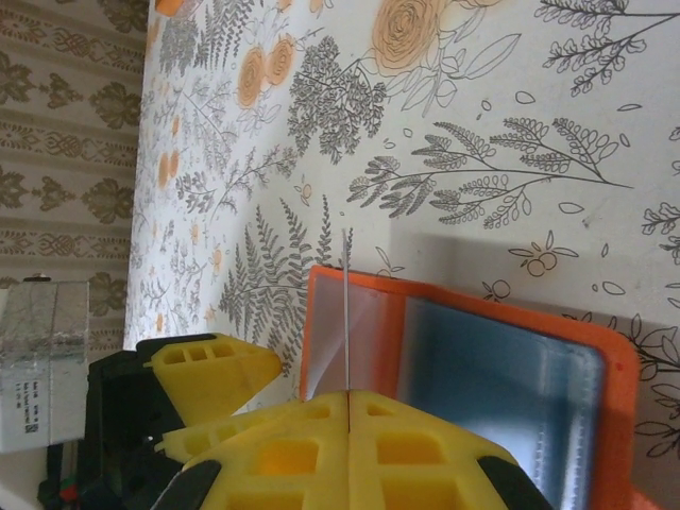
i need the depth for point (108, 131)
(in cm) 60.8cm.
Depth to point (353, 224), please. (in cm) 18.5cm.
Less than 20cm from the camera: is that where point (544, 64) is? Yes.
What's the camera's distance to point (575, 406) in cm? 9.4cm.
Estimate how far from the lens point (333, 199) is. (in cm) 19.9cm.
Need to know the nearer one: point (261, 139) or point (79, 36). Point (261, 139).
